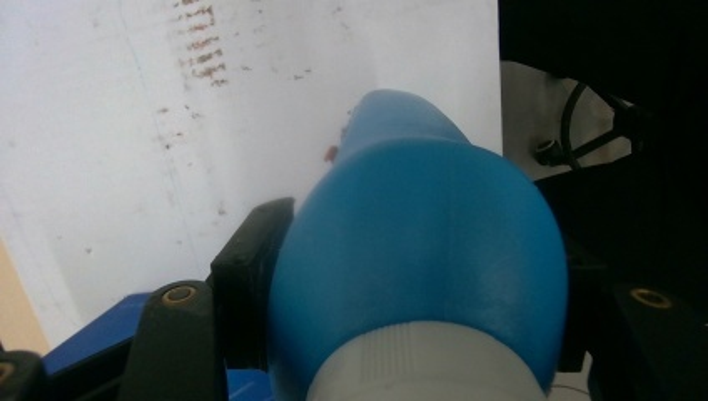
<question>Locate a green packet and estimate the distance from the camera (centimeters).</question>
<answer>There isn't a green packet in this view.</answer>
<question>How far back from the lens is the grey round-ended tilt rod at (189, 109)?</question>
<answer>This photo doesn't show any grey round-ended tilt rod.</answer>
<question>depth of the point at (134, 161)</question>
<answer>~33.7 cm</answer>
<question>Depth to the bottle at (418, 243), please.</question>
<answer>~6.3 cm</answer>
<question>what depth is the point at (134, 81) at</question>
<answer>~31.6 cm</answer>
